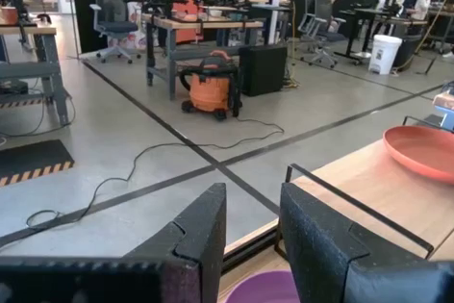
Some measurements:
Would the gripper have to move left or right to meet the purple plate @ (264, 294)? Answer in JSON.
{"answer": "right"}
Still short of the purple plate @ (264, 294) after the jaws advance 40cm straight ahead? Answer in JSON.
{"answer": false}
